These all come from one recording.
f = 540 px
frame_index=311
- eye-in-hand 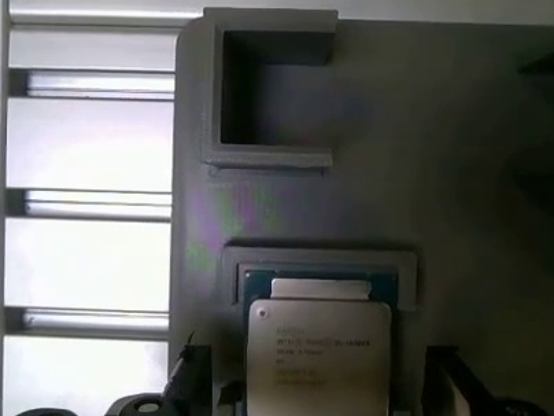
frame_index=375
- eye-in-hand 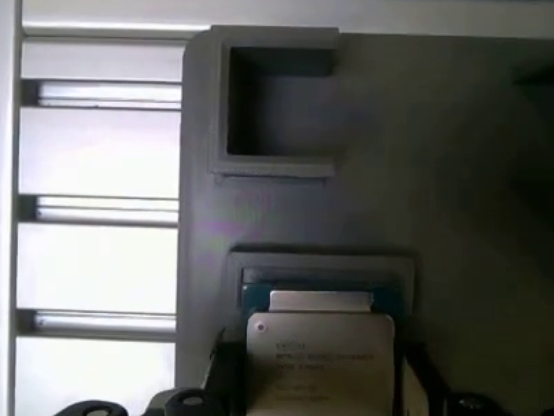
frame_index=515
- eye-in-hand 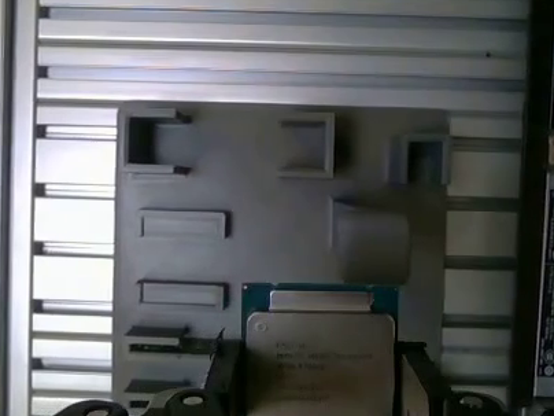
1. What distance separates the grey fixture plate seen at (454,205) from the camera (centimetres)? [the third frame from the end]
17.0
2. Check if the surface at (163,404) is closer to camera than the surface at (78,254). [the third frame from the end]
Yes
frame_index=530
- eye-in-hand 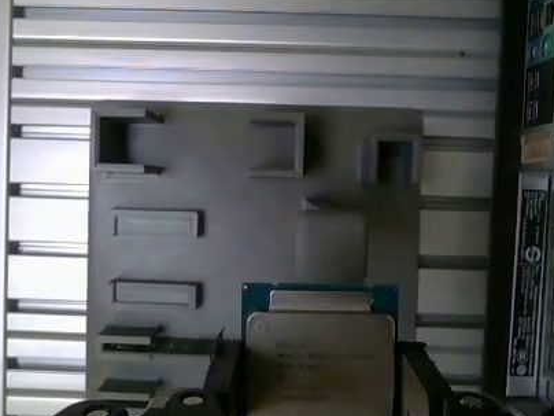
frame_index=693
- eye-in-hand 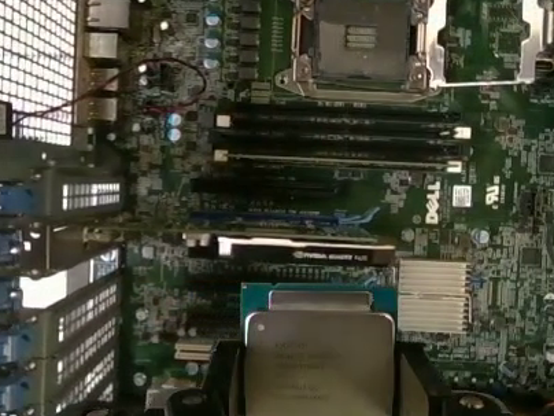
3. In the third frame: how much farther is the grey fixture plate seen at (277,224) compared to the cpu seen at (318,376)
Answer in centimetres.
20.0
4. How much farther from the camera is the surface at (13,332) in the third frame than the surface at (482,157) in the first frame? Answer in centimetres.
20.1
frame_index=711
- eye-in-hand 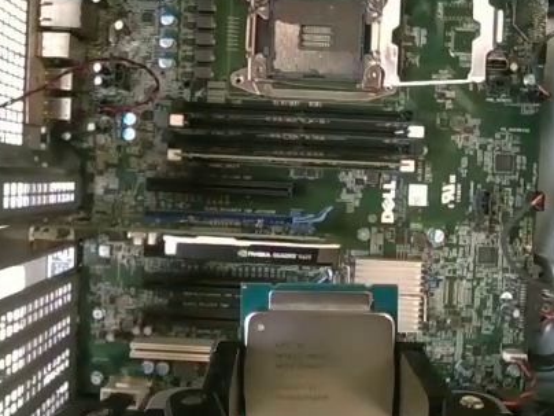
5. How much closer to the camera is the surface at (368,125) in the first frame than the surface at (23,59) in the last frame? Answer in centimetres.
12.8
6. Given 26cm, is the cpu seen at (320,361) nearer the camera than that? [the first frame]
Yes
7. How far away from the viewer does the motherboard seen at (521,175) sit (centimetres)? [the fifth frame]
33.9
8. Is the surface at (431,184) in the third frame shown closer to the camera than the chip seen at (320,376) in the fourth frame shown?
No
